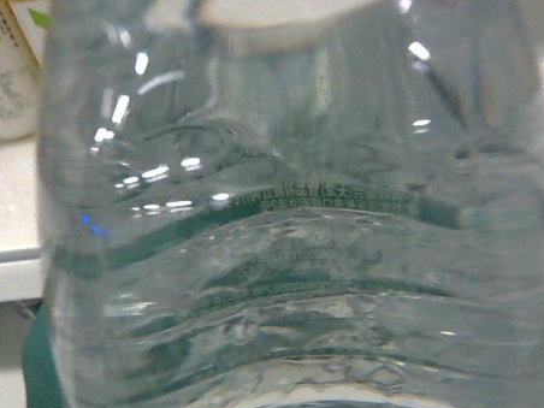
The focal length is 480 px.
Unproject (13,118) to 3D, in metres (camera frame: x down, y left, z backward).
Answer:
(-0.071, 0.216, -0.401)

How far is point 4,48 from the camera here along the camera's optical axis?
375mm

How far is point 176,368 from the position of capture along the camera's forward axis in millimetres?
153

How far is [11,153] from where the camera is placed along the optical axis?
0.411 meters

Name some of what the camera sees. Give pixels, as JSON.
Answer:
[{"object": "clear ribbed water bottle", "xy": [307, 279]}]

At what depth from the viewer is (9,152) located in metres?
0.414

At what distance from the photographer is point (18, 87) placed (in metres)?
0.391

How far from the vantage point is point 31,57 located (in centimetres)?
38.9

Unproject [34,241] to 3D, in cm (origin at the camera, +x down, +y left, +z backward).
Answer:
(2.3, 14.8, -29.4)

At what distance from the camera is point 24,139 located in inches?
16.76

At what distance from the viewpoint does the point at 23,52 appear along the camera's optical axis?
1.260 feet
